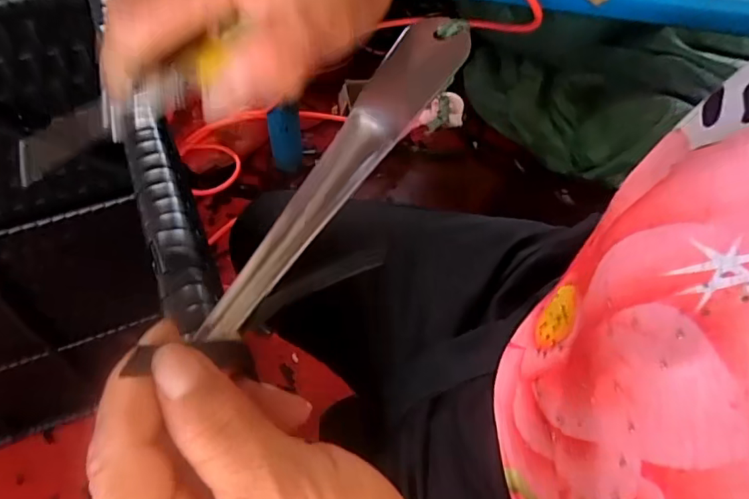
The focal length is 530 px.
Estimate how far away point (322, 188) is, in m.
0.20
